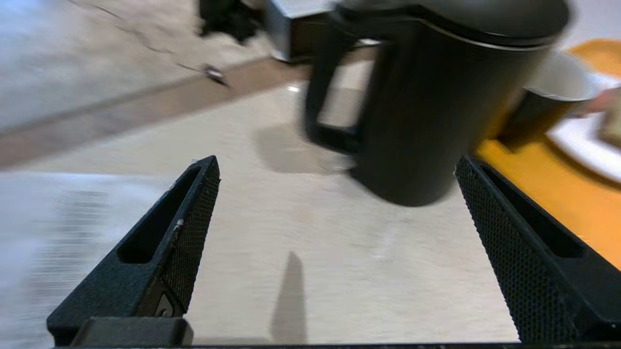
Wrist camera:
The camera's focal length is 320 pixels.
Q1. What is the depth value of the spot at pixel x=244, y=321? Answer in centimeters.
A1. approximately 25 cm

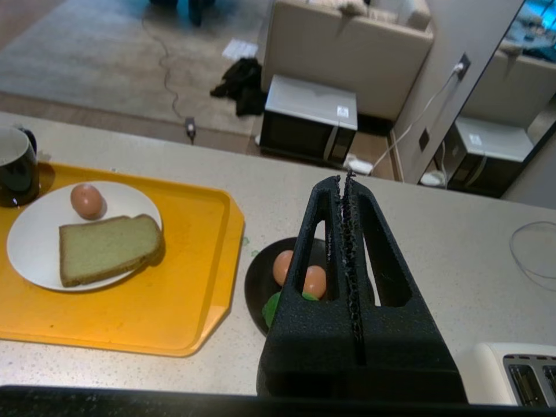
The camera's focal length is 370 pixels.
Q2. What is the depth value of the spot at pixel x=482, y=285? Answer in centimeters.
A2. approximately 64 cm

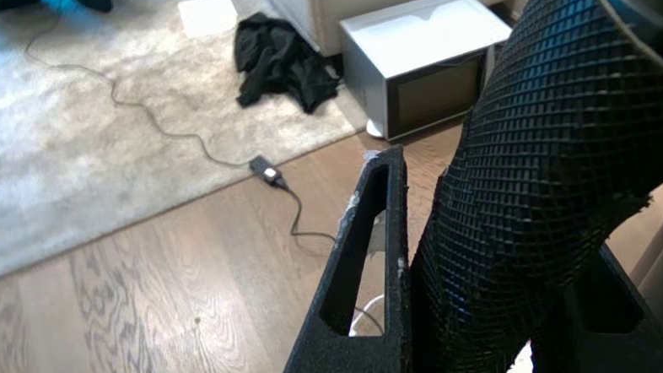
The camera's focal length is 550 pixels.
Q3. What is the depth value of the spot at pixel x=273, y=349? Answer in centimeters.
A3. approximately 138 cm

